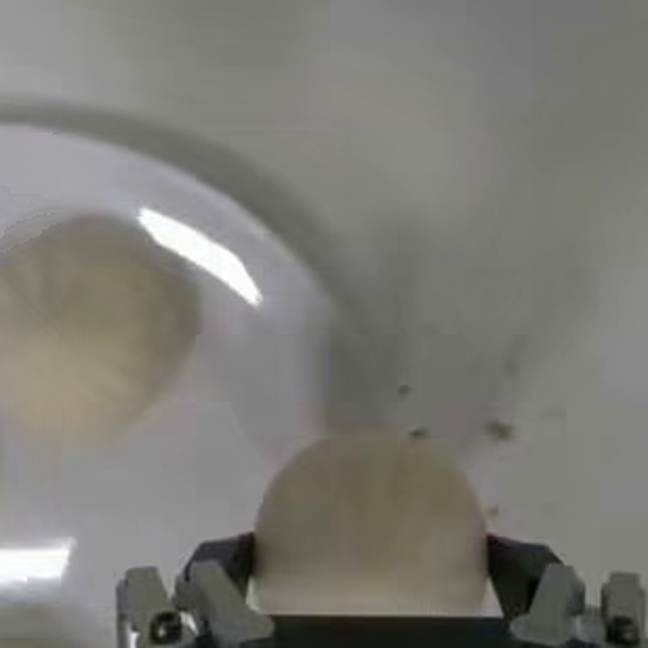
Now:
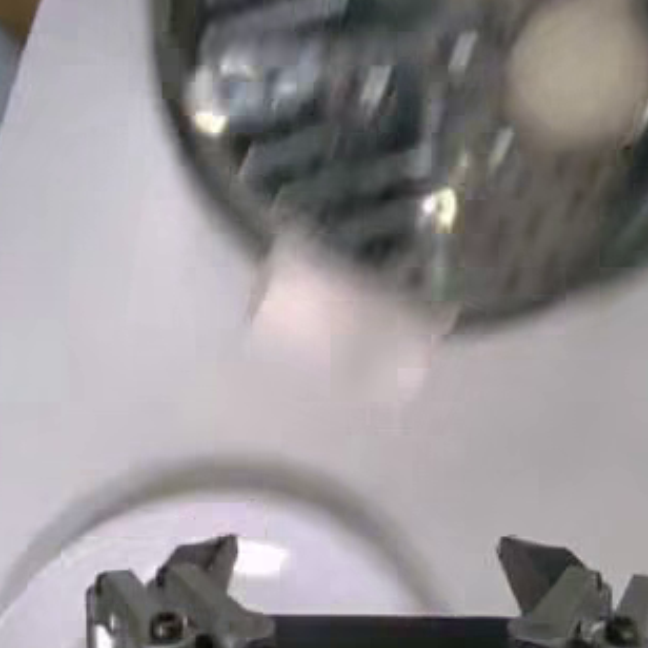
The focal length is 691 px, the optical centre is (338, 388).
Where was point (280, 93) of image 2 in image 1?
out of view
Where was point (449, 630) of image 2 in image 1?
on the gripper
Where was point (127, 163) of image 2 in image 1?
out of view
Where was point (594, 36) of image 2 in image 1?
out of view
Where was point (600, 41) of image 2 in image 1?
out of view
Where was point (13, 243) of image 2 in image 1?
out of view
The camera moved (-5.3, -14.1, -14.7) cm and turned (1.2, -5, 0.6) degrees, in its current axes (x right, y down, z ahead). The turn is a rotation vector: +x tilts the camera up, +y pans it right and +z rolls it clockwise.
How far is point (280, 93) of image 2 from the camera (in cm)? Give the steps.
Match in image 1: out of view, so can't triangulate
Depth: about 36.4 cm
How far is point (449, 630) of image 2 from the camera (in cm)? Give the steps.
Match in image 1: it moves with the camera, so can't triangulate
Depth: about 16.1 cm
